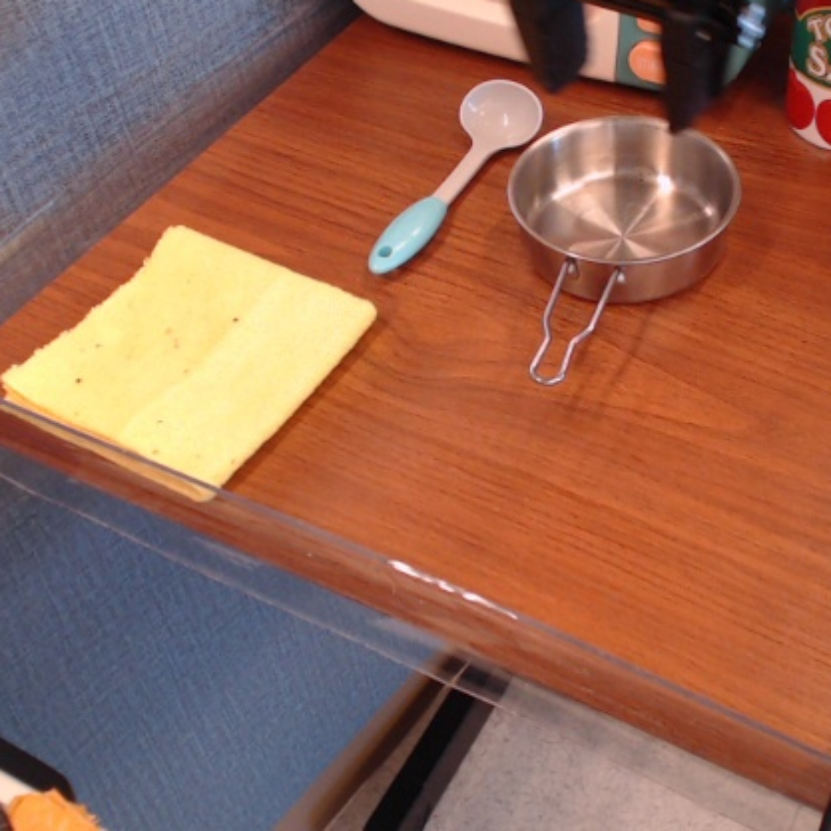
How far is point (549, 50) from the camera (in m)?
0.423
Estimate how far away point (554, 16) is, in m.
0.420
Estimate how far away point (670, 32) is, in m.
0.377
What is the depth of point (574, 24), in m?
0.431
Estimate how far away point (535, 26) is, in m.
0.413
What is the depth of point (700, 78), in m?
0.386
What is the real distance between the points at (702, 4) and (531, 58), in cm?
7.9
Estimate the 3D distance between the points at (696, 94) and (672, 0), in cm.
3.0
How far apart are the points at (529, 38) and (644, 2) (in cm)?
5.0
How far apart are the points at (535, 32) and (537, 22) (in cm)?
0.5
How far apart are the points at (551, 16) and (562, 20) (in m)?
0.008
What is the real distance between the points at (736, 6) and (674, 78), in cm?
3.2
